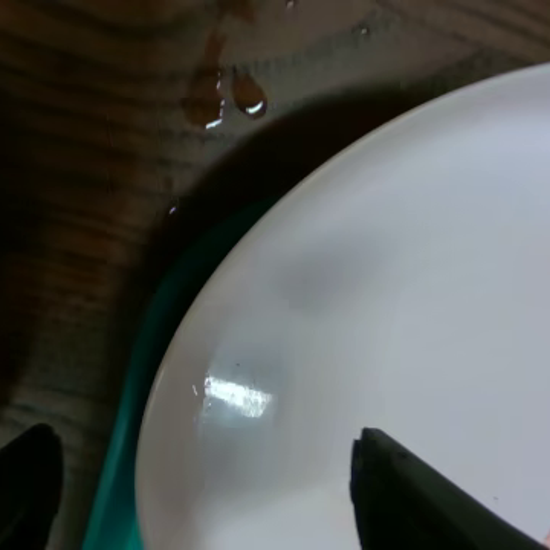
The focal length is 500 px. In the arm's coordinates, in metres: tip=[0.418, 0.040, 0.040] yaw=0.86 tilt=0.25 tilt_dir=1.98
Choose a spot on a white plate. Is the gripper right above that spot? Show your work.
White plate: at (446, 304)
Going straight down, the gripper lands at: (189, 377)
Gap right in the image ≈ 0.073 m
Gap up in the image ≈ 0.017 m
Image right, in the arm's axes = (cos(yaw), sin(yaw)) = (cos(0.86), sin(0.86)) = (0.652, 0.758)
Image up, in the arm's axes = (-sin(yaw), cos(yaw)) = (-0.758, 0.652)
Move = gap right * image right + gap up * image up = 0.073 * (0.652, 0.758) + 0.017 * (-0.758, 0.652) = (0.035, 0.066) m
Goal = tip + move = (0.418, 0.040) + (0.035, 0.066) = (0.453, 0.106) m
Distance to move = sqrt(0.035^2 + 0.066^2) = 0.075 m
Lined up (within 0.02 m)? 0.075 >= 0.02, so no
